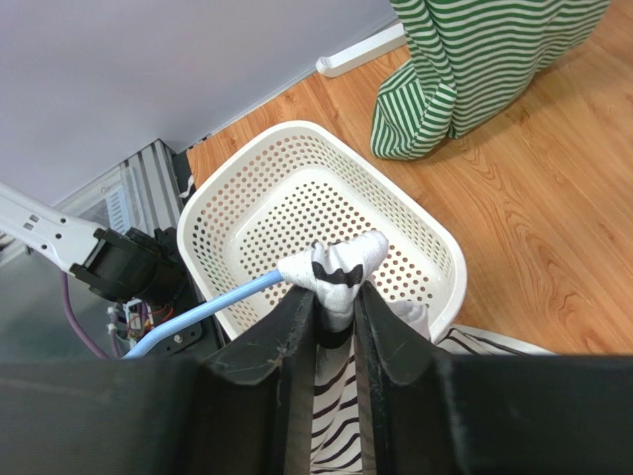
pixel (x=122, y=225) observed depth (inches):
29.3
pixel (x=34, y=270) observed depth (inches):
30.5
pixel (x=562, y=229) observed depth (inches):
18.1
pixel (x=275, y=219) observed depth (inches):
24.2
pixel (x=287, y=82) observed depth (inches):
31.7
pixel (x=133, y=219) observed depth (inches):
29.1
